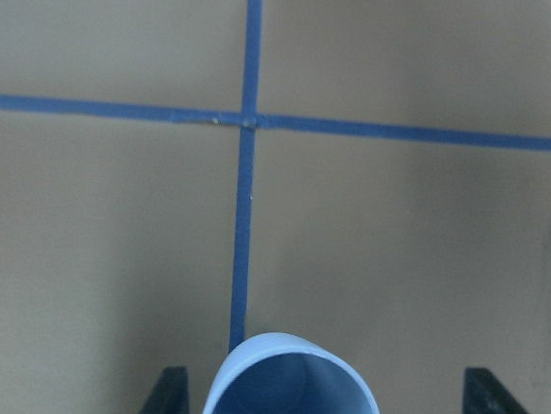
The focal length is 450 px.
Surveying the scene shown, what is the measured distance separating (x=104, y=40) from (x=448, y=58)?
0.268 metres

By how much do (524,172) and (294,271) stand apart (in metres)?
0.206

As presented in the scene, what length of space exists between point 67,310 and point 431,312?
0.272 meters

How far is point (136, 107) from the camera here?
33.8 centimetres

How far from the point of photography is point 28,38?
335 mm

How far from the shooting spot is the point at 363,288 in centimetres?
34.4

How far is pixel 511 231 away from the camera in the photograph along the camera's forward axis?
35.9 cm

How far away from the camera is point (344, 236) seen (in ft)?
1.133

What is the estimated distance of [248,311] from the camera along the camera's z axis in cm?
33.5

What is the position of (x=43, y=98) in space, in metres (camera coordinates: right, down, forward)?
(-0.169, -0.079, 0.333)

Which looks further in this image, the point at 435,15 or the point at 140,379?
the point at 435,15

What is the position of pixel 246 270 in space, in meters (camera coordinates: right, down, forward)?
(-0.021, 0.047, 0.337)

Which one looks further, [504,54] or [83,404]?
[504,54]

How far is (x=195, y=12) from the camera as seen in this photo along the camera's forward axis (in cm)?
34.7

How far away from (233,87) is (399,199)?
0.155 meters

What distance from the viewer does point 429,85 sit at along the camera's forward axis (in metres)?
0.361

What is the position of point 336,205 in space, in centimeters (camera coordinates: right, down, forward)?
(4.7, -0.1, 34.7)

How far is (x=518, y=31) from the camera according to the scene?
0.371 metres

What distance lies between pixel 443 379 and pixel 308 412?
117mm

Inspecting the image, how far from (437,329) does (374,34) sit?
23.8 cm

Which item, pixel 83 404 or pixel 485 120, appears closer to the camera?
pixel 83 404
